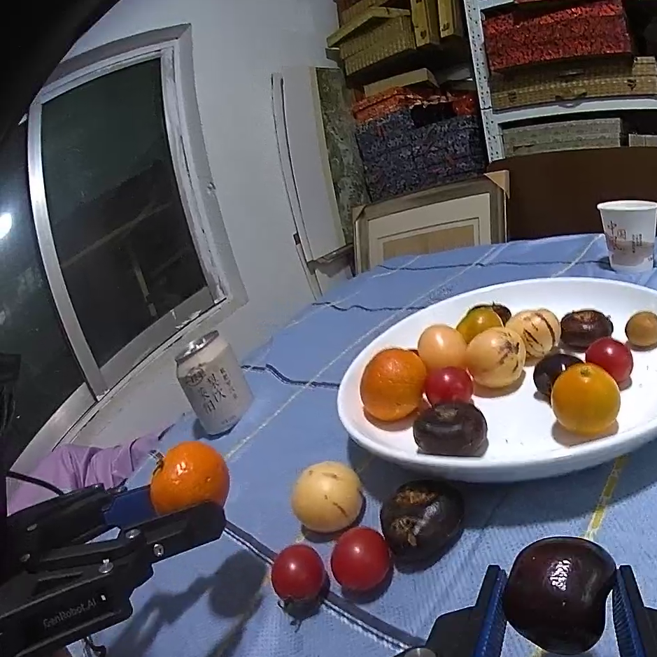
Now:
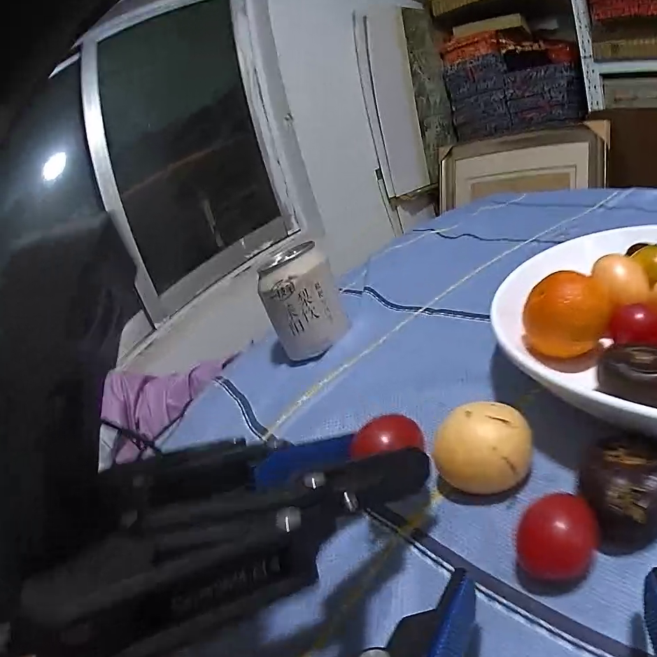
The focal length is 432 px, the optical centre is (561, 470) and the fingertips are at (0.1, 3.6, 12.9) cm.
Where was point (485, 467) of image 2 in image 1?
[323, 512]
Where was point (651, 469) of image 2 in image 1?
[427, 504]
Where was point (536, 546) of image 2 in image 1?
[342, 567]
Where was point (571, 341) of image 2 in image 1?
[396, 406]
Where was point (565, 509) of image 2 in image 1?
[363, 540]
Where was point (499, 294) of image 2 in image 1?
[350, 369]
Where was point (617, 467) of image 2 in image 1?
[403, 506]
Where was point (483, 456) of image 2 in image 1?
[320, 504]
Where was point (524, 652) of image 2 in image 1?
[343, 643]
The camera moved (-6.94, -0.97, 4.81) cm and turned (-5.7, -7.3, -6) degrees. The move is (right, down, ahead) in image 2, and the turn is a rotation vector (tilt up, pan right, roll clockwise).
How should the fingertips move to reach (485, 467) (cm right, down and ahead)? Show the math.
Same point in image 1: (323, 512)
Lens distortion: too large to triangulate
Estimated depth ≈ 16.8 cm
Right of the camera = (x − centre x) × depth / focal length = (485 − 561) × 16.8 / 432 = -3.0 cm
Down from the camera = (y − centre y) × depth / focal length = (467 − 470) × 16.8 / 432 = -0.1 cm
From the fingertips = (right, down, depth) − fingertips = (-3.0, -0.1, 16.8) − (0.1, 3.6, 12.9) = (-3.1, -3.7, 3.9) cm
Between the fingers? no
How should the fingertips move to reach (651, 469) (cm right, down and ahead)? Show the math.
Same point in image 1: (427, 504)
Lens distortion: small
Without the rotation = (427, 504) rotated by (5.7, 7.3, 6) degrees = (485, 450)
Parallax in x = 485 − 651 = -166 px
Pixels from centre = 485 − 561 = -76 px
Depth = (focal length × move right − pixels from centre × move ahead) / parallax = (432 × (-6.94) − (-76) × 4.81) / (-166) = (-2998.08 − (-365.56)) / (-166) = -2632.52 / (-166) = 15.9 cm
Right of the camera = (x − centre x) × depth / focal length = (651 − 561) × 15.9 / 432 = 3.3 cm
Down from the camera = (y − centre y) × depth / focal length = (469 − 470) × 15.9 / 432 = 0.0 cm
From the fingertips = (right, down, depth) − fingertips = (3.3, 0.0, 15.9) − (0.1, 3.6, 12.9) = (3.2, -3.6, 3.0) cm
Between the fingers? no
